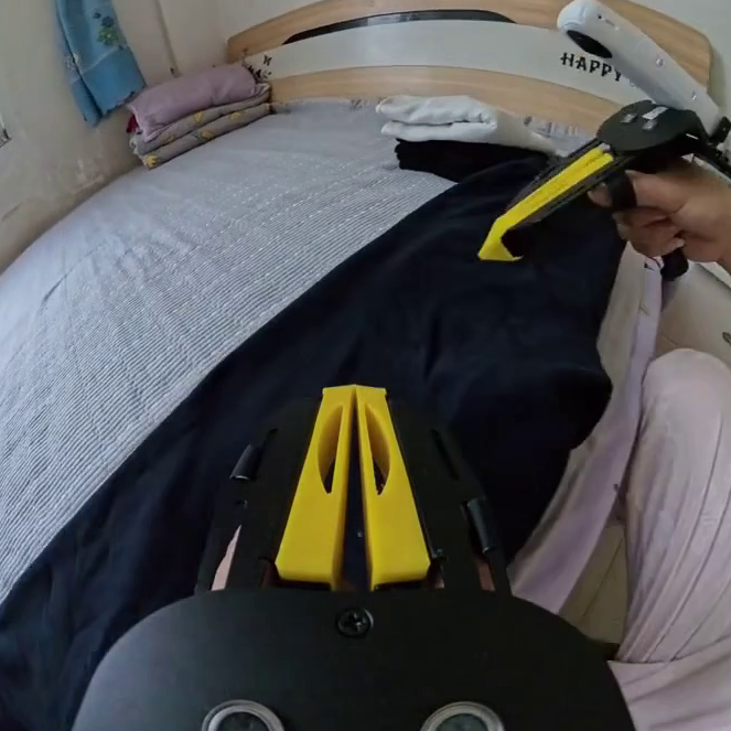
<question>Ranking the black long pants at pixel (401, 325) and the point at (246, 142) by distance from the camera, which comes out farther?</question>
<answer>point at (246, 142)</answer>
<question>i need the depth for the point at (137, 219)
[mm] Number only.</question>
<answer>714</answer>
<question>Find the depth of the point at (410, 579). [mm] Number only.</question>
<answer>58</answer>
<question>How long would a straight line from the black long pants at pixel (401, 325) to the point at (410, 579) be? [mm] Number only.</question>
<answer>249</answer>
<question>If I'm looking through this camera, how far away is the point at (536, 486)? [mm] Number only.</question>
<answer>194</answer>
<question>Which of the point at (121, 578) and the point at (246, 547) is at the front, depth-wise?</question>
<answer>point at (246, 547)</answer>
